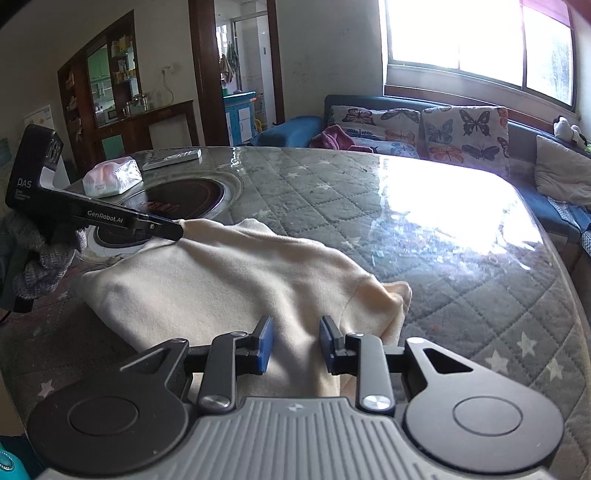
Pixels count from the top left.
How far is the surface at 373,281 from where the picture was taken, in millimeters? Approximately 202mm.
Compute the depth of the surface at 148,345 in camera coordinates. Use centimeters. Roughly 17cm from the viewpoint.
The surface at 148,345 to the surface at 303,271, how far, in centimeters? Somewhere around 13cm.
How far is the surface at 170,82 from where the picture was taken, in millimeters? Estimated at 2095mm.
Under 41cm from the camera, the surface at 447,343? yes
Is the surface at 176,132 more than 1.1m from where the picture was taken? yes
